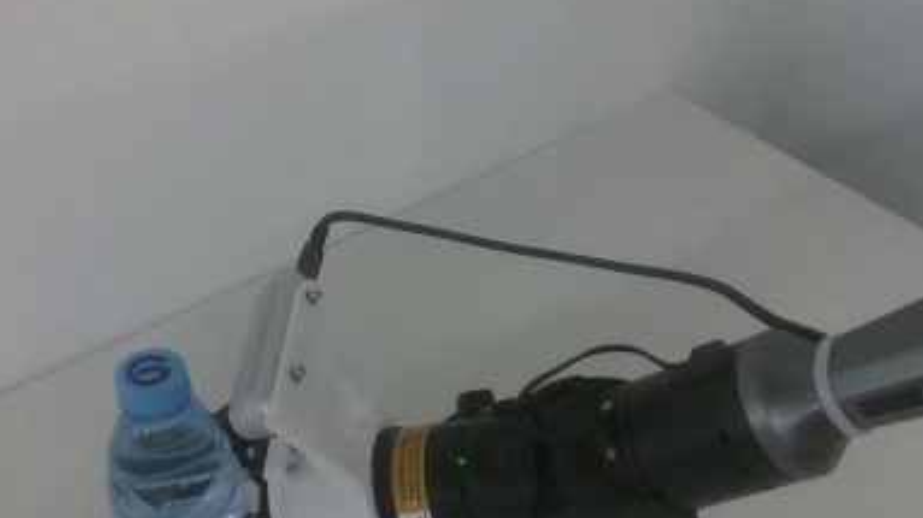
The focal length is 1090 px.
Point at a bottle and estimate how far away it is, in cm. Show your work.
Location: (177, 473)
Opposite edges: (108, 463), (233, 450)
Size in the image = sqrt((233 - 108)^2 + (463 - 450)^2) = 126 px
True size ≈ 5.5 cm
Depth = focal length * true size / size in the image = 1090 * 5.5 / 126 = 47.6 cm
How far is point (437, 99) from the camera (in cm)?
77.5
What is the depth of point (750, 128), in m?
1.048
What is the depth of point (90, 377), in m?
0.703
